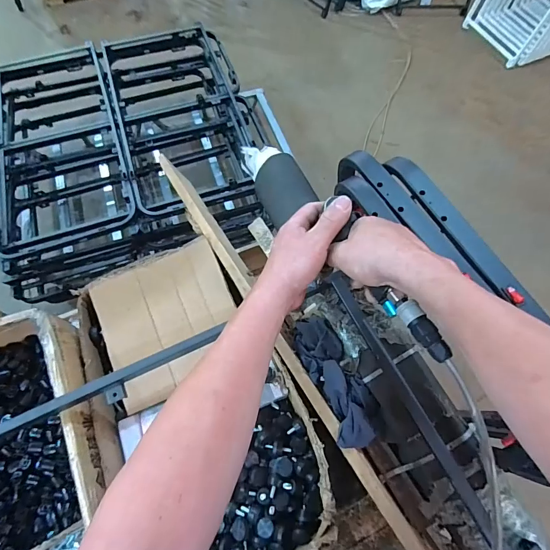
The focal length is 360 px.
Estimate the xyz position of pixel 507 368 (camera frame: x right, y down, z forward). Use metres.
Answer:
(0.181, 0.073, 0.279)

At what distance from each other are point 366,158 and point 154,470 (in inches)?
19.81

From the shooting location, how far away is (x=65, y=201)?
1.564 metres

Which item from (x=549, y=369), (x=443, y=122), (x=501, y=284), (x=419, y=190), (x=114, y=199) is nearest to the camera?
(x=549, y=369)

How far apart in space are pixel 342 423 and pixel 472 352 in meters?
0.301

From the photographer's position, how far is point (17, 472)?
638 mm

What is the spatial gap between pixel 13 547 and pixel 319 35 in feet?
8.468

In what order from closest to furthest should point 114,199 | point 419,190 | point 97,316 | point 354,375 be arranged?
point 419,190 < point 354,375 < point 97,316 < point 114,199

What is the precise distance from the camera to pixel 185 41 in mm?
1768

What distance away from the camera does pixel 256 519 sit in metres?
0.576

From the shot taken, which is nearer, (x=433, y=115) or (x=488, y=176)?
(x=488, y=176)

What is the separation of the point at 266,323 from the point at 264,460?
0.365m

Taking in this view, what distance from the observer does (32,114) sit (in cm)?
172.4

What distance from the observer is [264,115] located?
6.328 ft

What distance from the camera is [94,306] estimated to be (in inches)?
27.06

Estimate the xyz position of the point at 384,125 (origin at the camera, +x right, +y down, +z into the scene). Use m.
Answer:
(0.620, -0.847, 2.020)

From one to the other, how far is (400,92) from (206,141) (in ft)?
3.950

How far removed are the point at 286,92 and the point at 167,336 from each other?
1.971 meters

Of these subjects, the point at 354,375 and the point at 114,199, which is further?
the point at 114,199

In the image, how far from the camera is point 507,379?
279 mm

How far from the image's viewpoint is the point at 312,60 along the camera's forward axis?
2139 millimetres

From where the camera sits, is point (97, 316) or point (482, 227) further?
point (482, 227)

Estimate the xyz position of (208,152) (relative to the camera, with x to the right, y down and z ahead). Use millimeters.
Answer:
(-319, -589, 1717)
